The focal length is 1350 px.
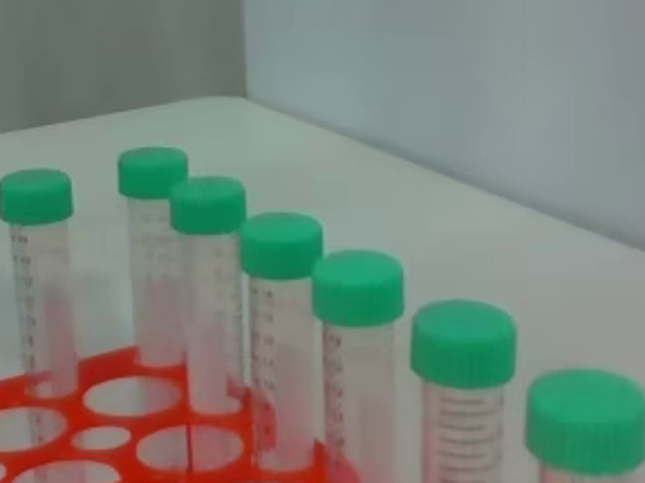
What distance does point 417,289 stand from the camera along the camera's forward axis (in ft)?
1.926

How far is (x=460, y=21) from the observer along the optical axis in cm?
70.8

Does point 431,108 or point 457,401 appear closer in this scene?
point 457,401

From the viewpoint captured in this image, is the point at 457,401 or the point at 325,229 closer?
the point at 457,401

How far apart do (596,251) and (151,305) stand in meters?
0.291

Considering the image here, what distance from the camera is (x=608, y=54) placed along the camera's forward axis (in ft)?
2.057

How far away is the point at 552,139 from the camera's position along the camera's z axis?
0.670 m

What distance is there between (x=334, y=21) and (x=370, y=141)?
0.253 feet

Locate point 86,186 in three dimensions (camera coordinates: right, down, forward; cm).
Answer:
(-12.6, -2.9, 71.7)

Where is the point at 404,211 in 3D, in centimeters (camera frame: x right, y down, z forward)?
(4.0, -1.5, 68.2)

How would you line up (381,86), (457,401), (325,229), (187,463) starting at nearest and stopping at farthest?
(457,401)
(187,463)
(325,229)
(381,86)

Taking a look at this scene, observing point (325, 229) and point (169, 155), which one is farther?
point (325, 229)

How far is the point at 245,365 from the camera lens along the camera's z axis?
1.274 feet

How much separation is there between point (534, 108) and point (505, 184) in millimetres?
48

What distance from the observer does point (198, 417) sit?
383 millimetres

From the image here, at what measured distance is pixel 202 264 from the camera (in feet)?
1.199

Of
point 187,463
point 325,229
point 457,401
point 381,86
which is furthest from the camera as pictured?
point 381,86

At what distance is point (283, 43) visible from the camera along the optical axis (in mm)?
862

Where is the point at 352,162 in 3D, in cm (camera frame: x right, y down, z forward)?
(1.7, -4.4, 76.0)

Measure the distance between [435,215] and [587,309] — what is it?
12.5 cm

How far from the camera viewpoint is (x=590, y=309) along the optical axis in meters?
0.568

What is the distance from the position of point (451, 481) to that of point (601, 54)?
382 mm

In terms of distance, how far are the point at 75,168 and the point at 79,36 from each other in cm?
83.0
